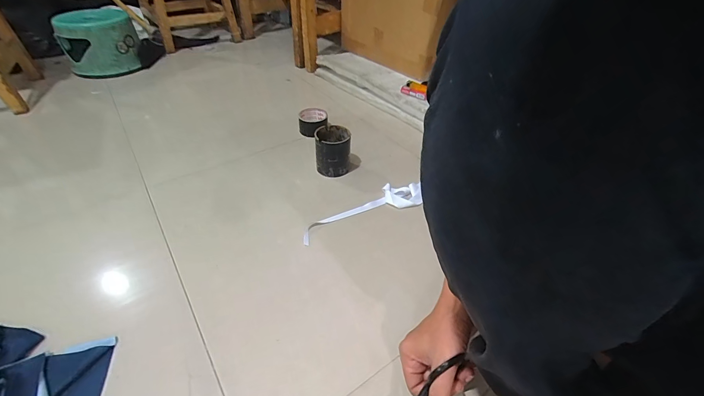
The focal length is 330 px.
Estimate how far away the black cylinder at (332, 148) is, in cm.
78.5
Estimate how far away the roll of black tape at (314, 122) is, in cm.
92.6
